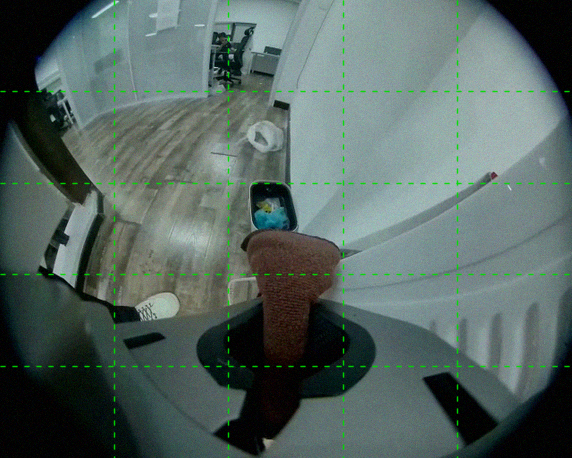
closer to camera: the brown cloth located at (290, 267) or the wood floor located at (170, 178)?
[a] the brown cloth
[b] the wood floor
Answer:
a
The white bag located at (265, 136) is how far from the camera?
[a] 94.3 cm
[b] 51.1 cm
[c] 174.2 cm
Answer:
a
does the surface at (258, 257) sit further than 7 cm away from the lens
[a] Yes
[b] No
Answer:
a
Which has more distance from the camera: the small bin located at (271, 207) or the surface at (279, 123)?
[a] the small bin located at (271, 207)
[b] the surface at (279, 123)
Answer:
b
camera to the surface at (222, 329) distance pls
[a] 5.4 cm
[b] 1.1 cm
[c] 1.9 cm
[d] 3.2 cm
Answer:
a
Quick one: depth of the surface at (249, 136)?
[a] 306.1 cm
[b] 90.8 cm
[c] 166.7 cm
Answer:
b
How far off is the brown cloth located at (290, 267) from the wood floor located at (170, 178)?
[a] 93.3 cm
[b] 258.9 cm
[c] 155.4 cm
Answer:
a
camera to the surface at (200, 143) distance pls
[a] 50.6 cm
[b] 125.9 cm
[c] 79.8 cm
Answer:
c
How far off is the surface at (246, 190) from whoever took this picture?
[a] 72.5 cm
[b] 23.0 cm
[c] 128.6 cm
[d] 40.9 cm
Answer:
a
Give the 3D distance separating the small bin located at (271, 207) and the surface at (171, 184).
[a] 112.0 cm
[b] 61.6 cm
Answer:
b
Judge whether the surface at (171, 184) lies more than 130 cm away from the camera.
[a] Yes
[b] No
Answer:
b
